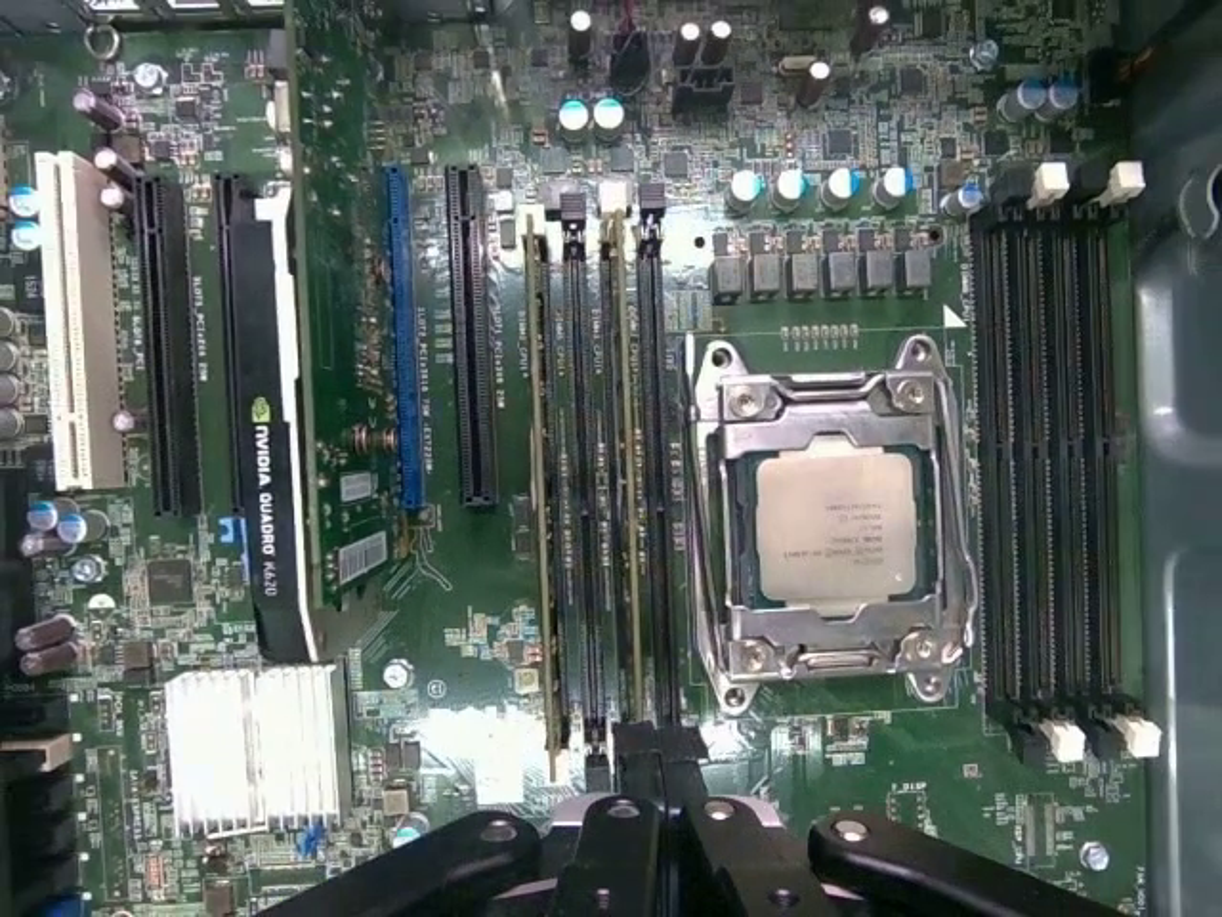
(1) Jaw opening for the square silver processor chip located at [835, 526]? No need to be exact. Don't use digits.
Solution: Forty-four millimetres
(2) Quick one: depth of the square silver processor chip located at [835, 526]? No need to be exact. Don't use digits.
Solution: Two hundred three millimetres
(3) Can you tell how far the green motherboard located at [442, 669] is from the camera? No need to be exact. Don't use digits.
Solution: Two hundred nine millimetres
